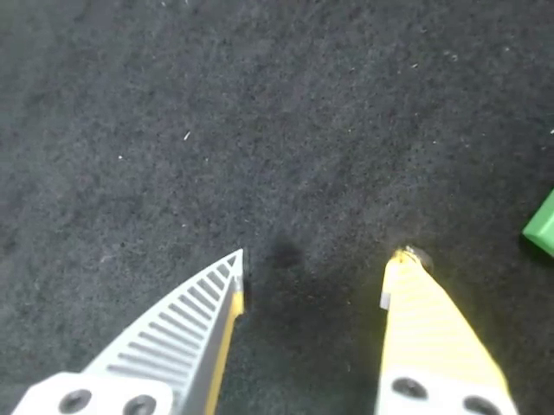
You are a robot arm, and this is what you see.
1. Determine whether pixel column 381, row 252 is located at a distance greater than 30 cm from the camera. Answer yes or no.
No.
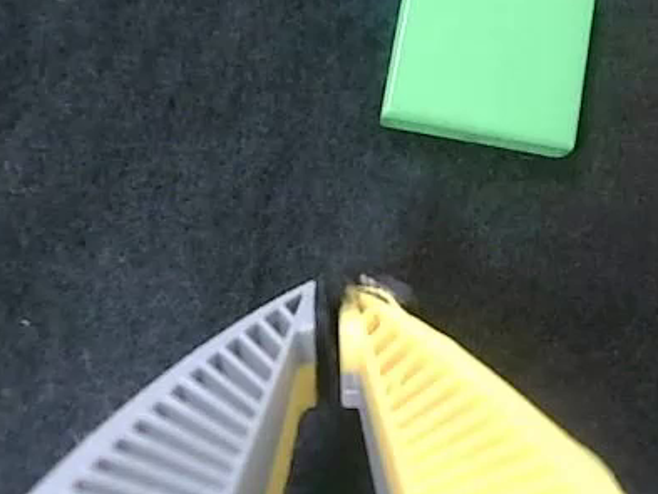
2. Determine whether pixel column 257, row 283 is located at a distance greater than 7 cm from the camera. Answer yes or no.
Yes.
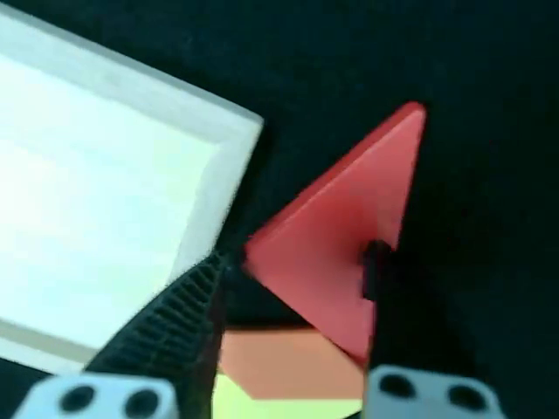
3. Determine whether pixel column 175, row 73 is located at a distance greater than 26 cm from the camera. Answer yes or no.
No.
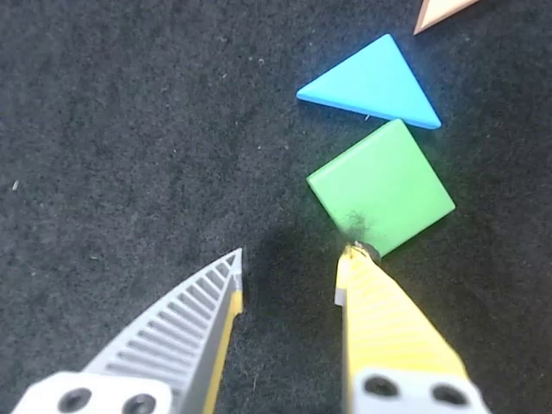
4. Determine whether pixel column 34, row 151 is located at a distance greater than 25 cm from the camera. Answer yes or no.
No.
